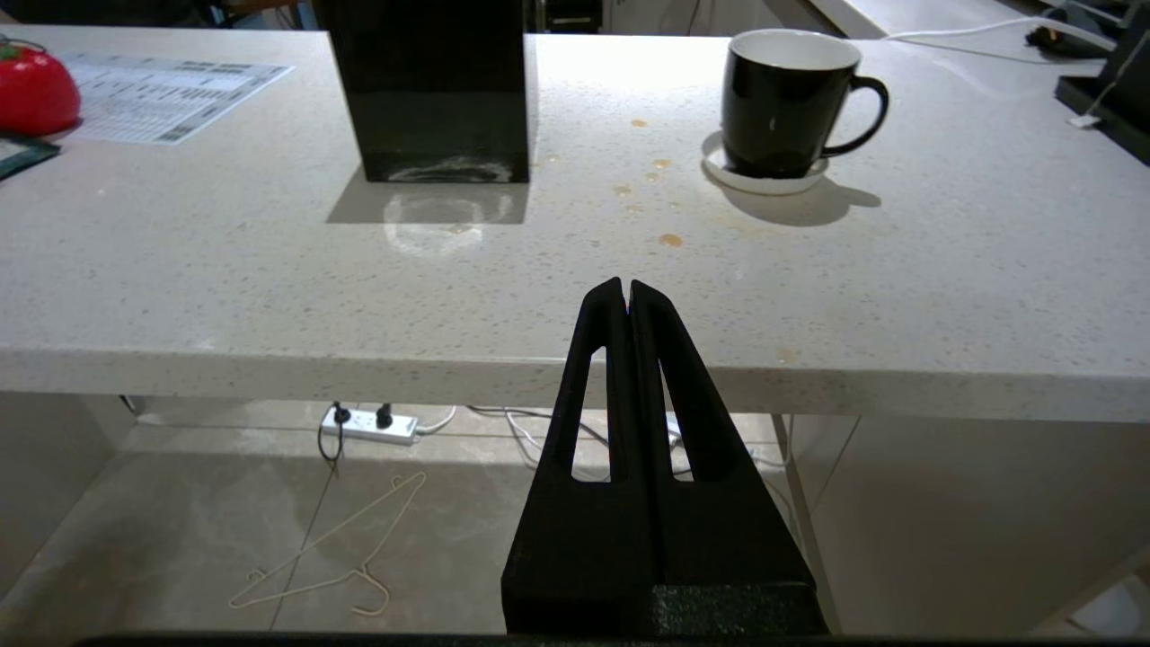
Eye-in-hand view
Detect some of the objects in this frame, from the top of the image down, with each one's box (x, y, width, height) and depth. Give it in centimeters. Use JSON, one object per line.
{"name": "black box", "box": [314, 0, 220, 182], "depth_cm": 41.7}
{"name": "black mug", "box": [722, 29, 167, 149], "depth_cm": 40.2}
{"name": "white paper sheet", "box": [60, 52, 233, 93], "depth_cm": 60.5}
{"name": "white coaster", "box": [703, 137, 126, 59], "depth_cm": 49.2}
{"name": "white power strip", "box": [322, 407, 97, 39], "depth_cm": 133.4}

